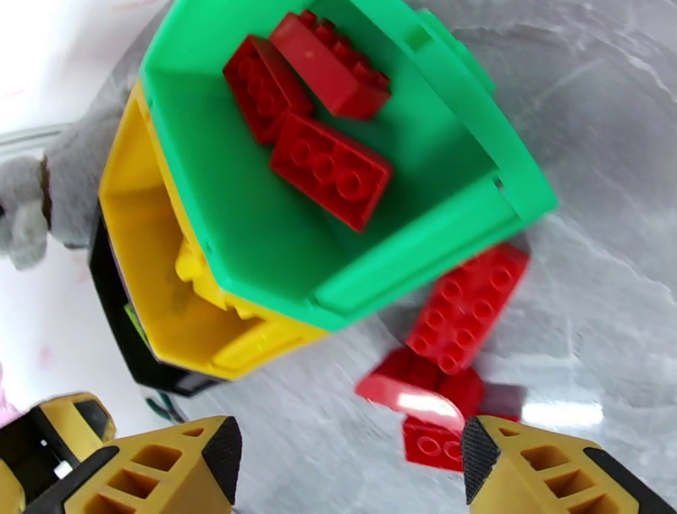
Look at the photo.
Q1. I want to know the distance between the gripper fingertips and the green bin seen at (508, 211). Use cm.
A1. 8.7 centimetres

